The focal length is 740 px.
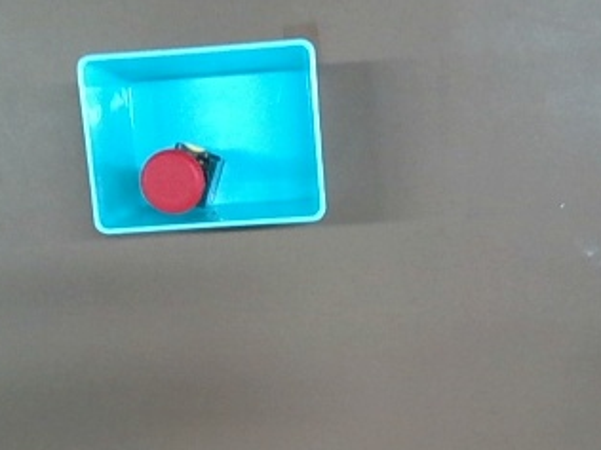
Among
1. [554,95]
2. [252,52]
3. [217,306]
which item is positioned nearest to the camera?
[252,52]

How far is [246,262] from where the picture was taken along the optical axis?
0.53m

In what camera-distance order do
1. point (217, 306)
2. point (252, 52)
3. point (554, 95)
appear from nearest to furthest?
point (252, 52) → point (554, 95) → point (217, 306)

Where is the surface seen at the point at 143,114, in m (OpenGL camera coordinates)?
(-0.109, 0.076, -0.522)

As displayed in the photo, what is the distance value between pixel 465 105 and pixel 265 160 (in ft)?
0.47

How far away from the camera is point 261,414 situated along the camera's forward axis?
0.54 m

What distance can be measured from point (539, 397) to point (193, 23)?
36.1 centimetres

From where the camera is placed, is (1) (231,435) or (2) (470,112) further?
(1) (231,435)

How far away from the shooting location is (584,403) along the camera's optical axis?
520 millimetres

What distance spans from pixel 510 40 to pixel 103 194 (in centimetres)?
28.7

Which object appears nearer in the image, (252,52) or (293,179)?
(252,52)

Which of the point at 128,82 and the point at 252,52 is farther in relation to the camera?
the point at 128,82

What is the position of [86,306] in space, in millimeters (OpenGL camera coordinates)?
(-155, -60, -541)

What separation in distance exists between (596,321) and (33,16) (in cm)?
44.9

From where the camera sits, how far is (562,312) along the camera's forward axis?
515 millimetres

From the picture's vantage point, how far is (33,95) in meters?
0.53

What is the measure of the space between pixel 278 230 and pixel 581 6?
0.26 meters

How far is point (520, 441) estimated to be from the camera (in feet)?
1.73

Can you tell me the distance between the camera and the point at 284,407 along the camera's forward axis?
0.54m

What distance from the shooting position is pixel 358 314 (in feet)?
1.73

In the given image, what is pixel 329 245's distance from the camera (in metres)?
0.52

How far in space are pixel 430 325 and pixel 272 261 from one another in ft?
0.40

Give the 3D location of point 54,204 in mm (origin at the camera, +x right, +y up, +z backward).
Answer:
(-176, 14, -535)
